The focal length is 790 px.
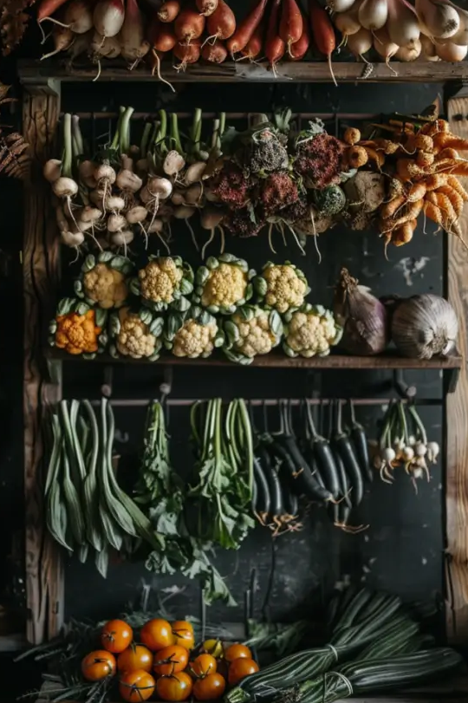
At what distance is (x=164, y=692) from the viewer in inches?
110

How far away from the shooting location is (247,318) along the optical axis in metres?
2.81

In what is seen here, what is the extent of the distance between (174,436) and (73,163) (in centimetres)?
118

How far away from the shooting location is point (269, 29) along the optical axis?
2.75m

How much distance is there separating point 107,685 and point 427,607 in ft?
4.15

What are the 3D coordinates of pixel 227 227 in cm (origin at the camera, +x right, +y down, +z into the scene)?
(-2, -44, 281)

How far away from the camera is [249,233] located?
2.79 meters

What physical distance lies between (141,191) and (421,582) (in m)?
1.97

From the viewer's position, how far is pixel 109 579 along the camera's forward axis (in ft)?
11.0

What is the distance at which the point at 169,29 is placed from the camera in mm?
2703

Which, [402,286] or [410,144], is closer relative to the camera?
[410,144]

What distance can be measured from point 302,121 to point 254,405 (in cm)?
115

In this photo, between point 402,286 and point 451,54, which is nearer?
point 451,54

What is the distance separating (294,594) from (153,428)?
98 cm

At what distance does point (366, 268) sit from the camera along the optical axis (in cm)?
322

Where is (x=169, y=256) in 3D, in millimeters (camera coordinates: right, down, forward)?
(-236, -349, 2885)

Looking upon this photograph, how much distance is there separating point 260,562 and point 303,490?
54cm

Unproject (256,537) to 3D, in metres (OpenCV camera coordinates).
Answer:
(0.09, 0.77, 3.32)

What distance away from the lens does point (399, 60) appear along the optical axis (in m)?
2.80

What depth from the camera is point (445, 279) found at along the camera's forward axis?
2.95 meters
